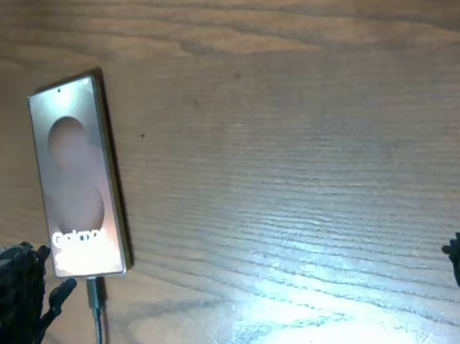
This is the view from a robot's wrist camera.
- TCP to the charger at (98, 311) along tool axis: 17 centimetres
- TCP to the phone at (78, 177) along tool axis: 22 centimetres
- the charger at (98, 311) lateral offset from the gripper axis: 11 centimetres to the left
- fingertip-to-phone at (78, 177) lateral offset: 13 centimetres to the left
- Wrist image vertical direction from the tool axis for the charger at (98, 311): Down
